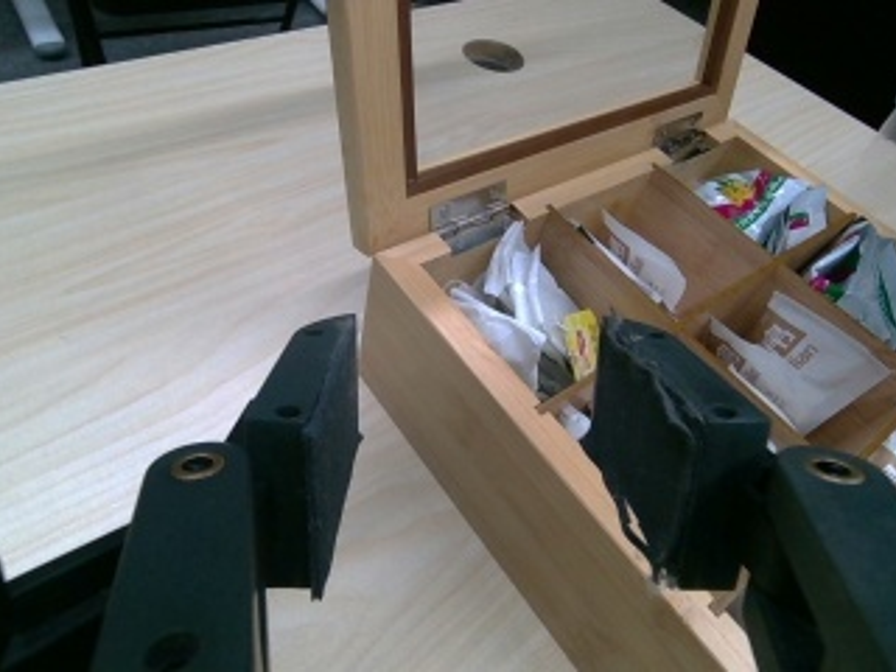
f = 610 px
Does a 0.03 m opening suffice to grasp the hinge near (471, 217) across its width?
Yes.
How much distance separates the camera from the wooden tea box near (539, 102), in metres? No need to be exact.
Roughly 0.44 m.
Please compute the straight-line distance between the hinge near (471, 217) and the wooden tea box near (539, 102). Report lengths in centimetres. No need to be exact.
It's about 24 cm.
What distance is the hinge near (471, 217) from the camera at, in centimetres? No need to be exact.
Close to 24 cm.
